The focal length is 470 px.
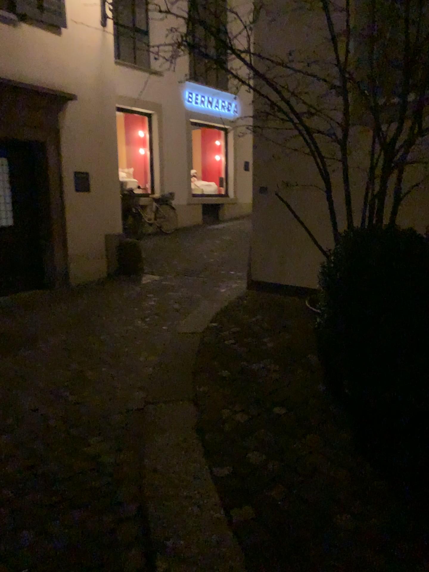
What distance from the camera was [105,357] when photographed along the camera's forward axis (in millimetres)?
3730

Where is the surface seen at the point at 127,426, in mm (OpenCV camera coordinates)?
(-469, 801, 2564)

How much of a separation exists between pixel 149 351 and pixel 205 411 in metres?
1.29

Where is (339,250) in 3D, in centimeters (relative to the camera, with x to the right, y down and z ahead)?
(54, -13, 200)

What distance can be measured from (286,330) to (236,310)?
79 cm

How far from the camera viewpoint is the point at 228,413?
256 centimetres

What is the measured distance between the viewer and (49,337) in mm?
4289

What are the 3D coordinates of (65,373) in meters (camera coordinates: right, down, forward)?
(-1.09, 0.68, 3.44)

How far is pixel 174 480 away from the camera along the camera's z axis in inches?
79.5

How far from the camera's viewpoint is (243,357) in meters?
3.37

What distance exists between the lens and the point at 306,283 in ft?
16.3

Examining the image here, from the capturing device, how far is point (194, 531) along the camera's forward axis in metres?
1.70

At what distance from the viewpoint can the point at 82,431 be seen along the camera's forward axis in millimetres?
2617

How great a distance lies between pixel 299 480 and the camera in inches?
77.4

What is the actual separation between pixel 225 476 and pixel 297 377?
112 cm
